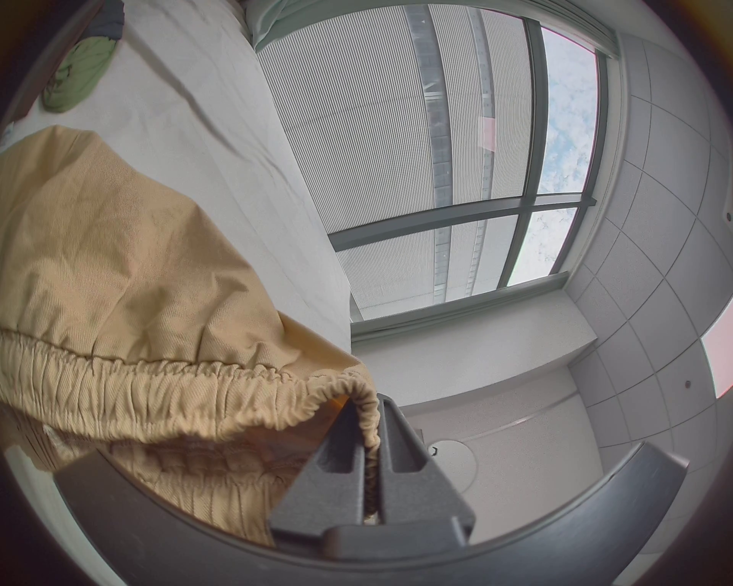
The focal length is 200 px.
Input: So is the spot at (x=422, y=236) further from the camera than 2.8 m, would you say?
Output: No
Input: In this photo, does the spot at (x=464, y=226) lie less than 2 m from the point the shot was taken from?
Output: Yes
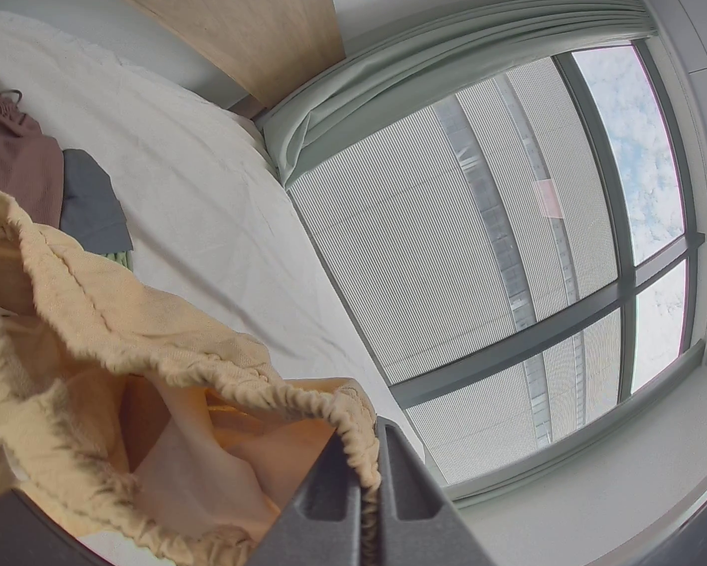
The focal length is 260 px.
Input: So is the spot at (x=529, y=147) further from the camera than 2.1 m, would you say?
Output: No
Input: In this photo, does the spot at (x=569, y=240) lie less than 1.9 m from the point the shot was taken from?
Output: Yes
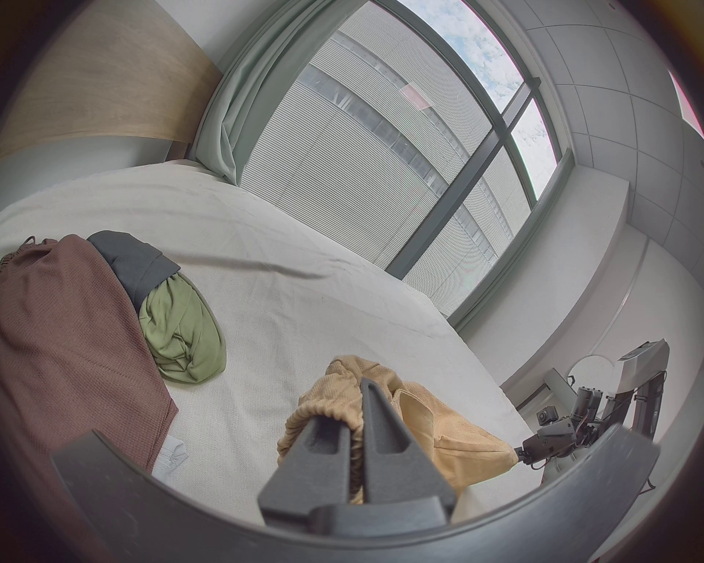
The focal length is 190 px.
Input: So is the spot at (x=452, y=195) further from the camera than 0.6 m, would you say?
Output: Yes
Input: In this photo, does the spot at (x=508, y=191) lie less than 0.7 m from the point the shot was taken from?
Output: No
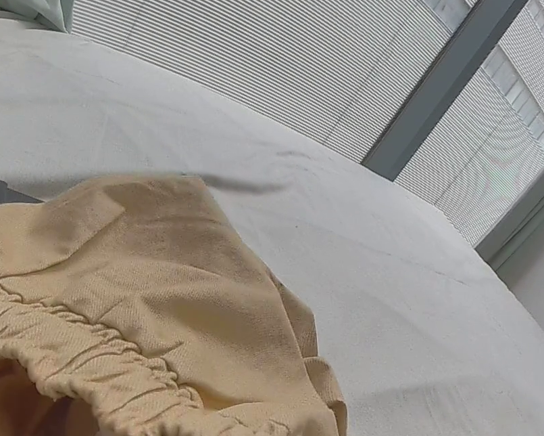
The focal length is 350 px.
Input: So is the spot at (x=323, y=200) further from the camera than 1 m, would you say?
Output: No
Input: In this photo, does the spot at (x=244, y=147) lie less than 0.4 m from the point the shot was taken from?
Output: No
